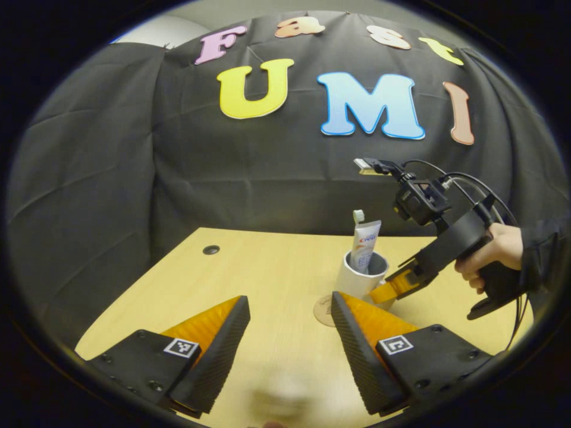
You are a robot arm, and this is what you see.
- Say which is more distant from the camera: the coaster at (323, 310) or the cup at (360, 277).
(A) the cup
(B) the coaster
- B
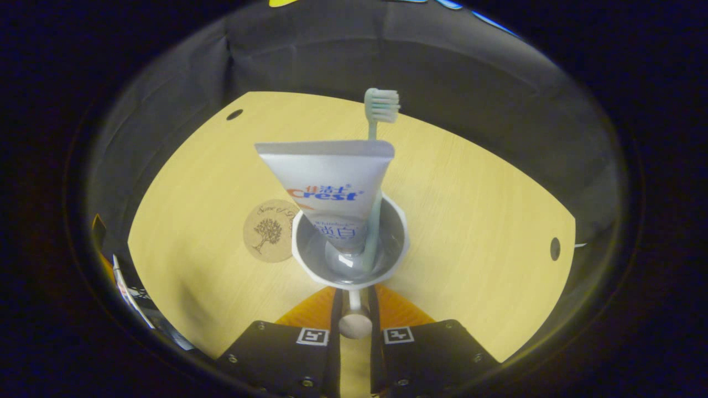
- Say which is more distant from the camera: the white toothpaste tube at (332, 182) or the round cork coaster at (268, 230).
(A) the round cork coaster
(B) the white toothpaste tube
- A
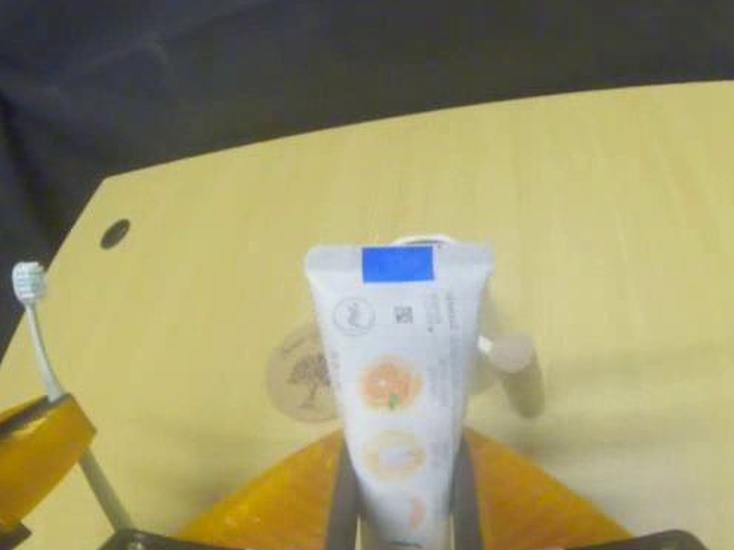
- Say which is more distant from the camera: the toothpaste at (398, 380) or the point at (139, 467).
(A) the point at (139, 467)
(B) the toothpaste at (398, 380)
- A
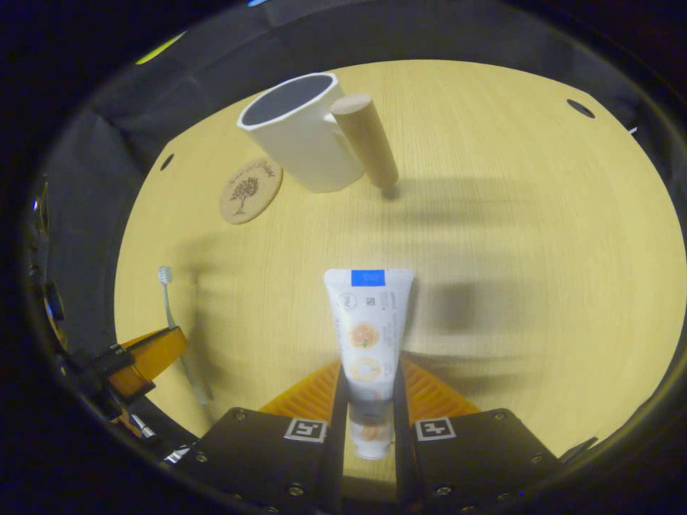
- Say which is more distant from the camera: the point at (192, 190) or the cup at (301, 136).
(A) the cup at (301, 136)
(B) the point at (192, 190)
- B
